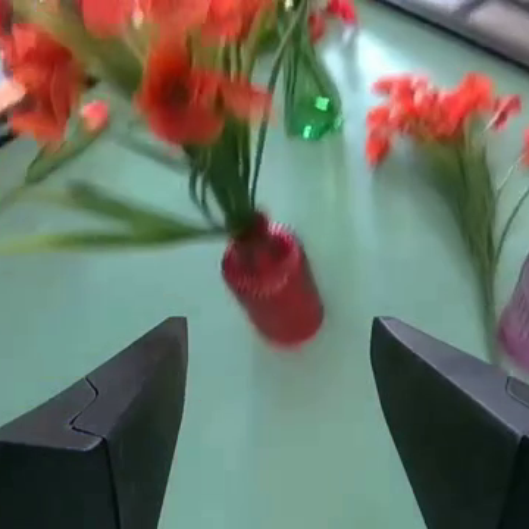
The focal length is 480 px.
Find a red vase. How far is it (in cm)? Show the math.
Location: (266, 271)
Edges: (242, 304), (307, 261)
Apparent size = √((307 - 242)² + (304 - 261)²) = 78 px
True size ≈ 5.5 cm
Distance = focal length × true size / apparent size = 480 × 5.5 / 78 = 33.8 cm
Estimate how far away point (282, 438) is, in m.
0.34
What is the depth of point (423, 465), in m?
0.08
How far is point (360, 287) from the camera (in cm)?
38.8
